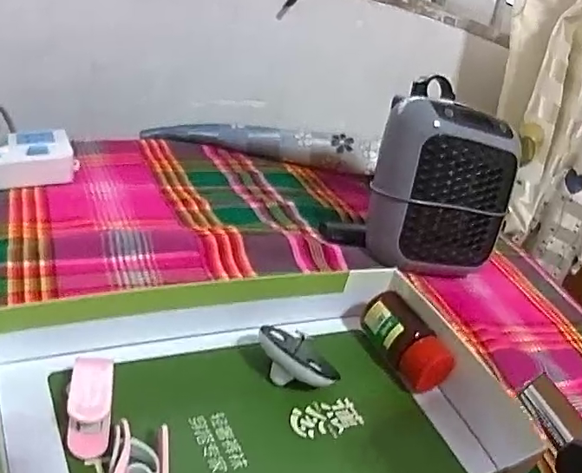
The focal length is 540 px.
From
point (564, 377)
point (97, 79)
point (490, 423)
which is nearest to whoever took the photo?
point (490, 423)

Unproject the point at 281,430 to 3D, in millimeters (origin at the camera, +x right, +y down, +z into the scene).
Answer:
(-3, 89, 236)

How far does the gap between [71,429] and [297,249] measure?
22.6 cm

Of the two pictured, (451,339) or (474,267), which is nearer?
(451,339)

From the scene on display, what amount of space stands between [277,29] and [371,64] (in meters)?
0.16

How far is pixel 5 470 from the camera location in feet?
0.51

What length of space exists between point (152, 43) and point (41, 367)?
49.8cm

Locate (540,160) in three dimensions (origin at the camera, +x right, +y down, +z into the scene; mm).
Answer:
(362, -129, 711)

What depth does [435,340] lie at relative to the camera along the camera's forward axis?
28.5 cm

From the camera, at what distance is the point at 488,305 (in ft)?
1.33

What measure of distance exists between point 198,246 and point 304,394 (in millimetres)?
137

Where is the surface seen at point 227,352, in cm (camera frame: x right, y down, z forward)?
(-3.3, 6.0, 27.3)

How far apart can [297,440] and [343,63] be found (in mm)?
624

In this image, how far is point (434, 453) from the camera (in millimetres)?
250

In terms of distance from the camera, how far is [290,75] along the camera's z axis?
0.72m

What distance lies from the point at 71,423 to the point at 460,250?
1.005ft

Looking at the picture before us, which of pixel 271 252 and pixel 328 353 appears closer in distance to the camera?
pixel 328 353

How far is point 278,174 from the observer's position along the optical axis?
0.53 meters

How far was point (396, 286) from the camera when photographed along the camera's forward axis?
0.33m

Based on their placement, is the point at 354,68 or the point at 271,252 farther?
the point at 354,68

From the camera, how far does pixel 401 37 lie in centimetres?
76.9

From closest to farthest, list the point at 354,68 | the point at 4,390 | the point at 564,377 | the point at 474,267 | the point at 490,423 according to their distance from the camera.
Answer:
the point at 4,390, the point at 490,423, the point at 564,377, the point at 474,267, the point at 354,68

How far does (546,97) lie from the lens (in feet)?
2.23
